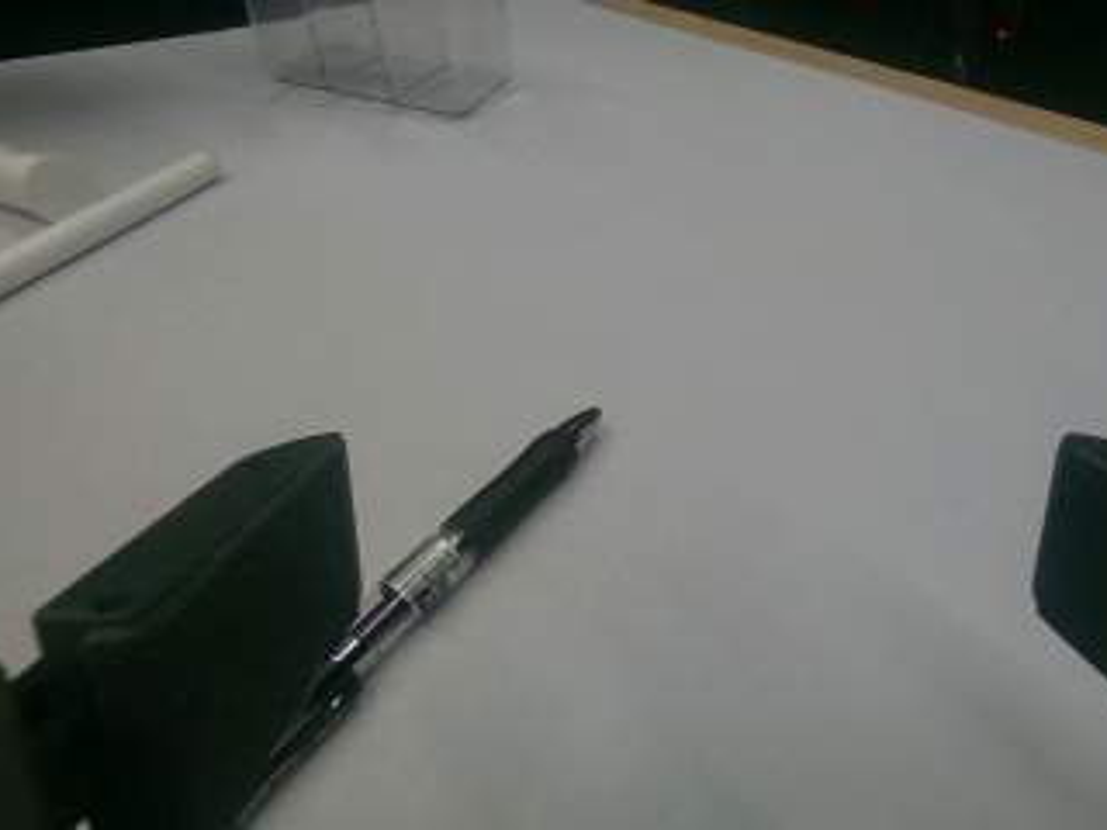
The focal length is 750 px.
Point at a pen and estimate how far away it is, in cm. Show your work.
Pixel: (423, 579)
Opposite edges: (378, 582), (419, 619)
Apparent size = √((419 − 378)² + (619 − 582)²) = 55 px
True size ≈ 1.2 cm
Distance from the camera = focal length × true size ÷ apparent size = 750 × 1.2 ÷ 55 = 16.4 cm
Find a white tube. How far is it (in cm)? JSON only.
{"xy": [32, 181], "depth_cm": 29.0}
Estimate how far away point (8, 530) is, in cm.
18.1
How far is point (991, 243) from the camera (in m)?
0.287
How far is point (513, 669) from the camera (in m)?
0.151
